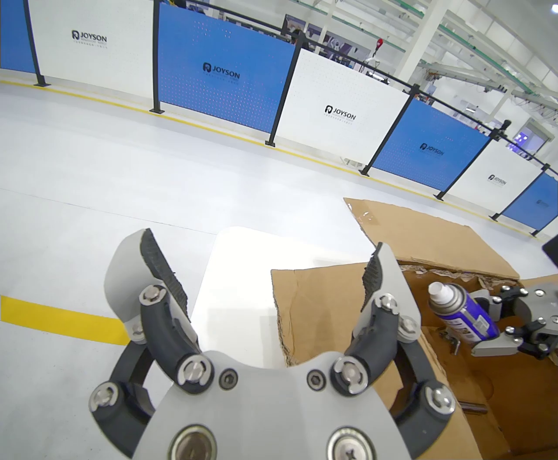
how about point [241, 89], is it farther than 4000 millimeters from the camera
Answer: nope
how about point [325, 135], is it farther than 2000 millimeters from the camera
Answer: yep
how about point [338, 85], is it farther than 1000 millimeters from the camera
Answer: yep
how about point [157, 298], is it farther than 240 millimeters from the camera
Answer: nope
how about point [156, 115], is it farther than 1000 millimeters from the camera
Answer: yep
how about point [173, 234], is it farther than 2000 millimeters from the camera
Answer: nope
